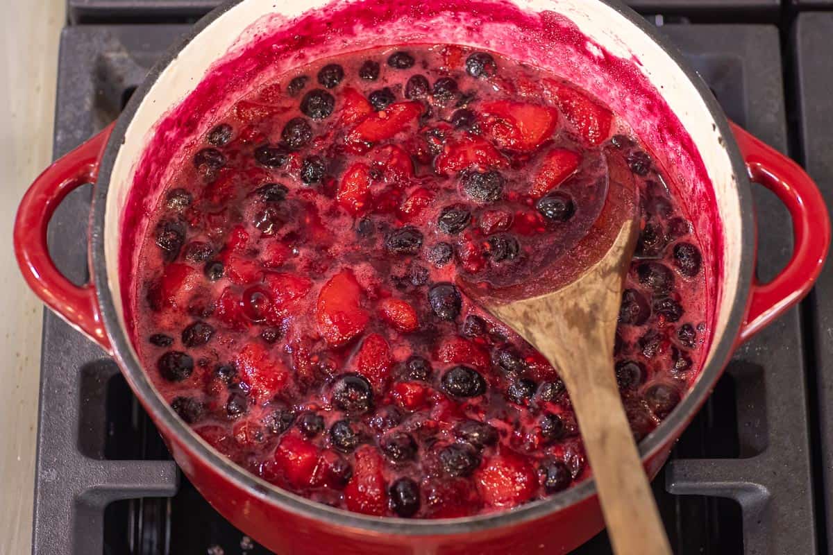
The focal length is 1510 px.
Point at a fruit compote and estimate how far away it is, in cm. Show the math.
Location: (380, 266)
Endpoints: (134, 307), (696, 253)
Size in the image = √((696 − 134)² + (307 − 253)²) = 565 px
Physical size ≈ 23.3 cm
Distance from the camera = focal length × physical size / size in the image = 1510 × 23.3 / 565 = 62.3 cm
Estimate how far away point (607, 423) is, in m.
0.535
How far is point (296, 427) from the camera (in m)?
0.595
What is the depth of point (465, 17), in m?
0.674
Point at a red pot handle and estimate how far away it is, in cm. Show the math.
Location: (36, 237)
Endpoints: (59, 159), (69, 324)
Size in the image = √((69 − 59)² + (324 − 159)²) = 165 px
Physical size ≈ 6.1 cm
Distance from the camera = focal length × physical size / size in the image = 1510 × 6.1 / 165 = 55.8 cm
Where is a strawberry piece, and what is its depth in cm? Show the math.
Location: (340, 309)
Endpoints: (337, 346), (342, 270)
Size in the image = √((342 − 337)² + (346 − 270)²) = 76 px
Physical size ≈ 3.1 cm
Distance from the camera = focal length × physical size / size in the image = 1510 × 3.1 / 76 = 61.6 cm
